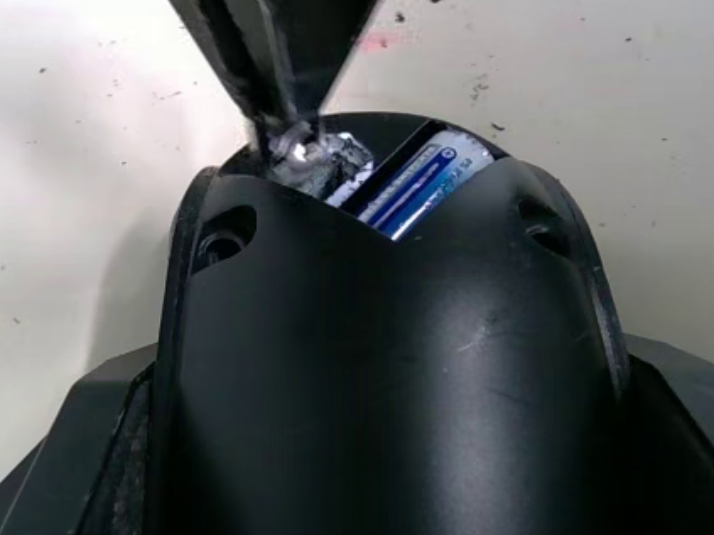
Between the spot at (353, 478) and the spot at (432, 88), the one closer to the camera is the spot at (353, 478).
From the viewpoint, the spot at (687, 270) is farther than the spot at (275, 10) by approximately 4.7 centimetres.
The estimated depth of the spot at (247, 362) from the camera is 7.5 centimetres.
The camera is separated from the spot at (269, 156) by 9.7 centimetres.
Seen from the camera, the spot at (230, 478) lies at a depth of 6.8 centimetres.
